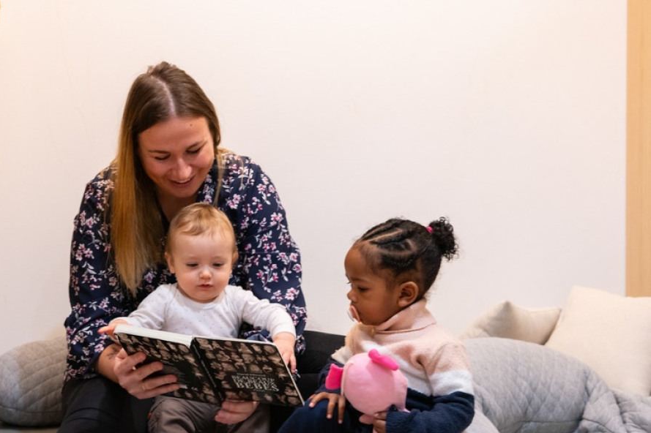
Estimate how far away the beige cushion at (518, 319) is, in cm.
260.5
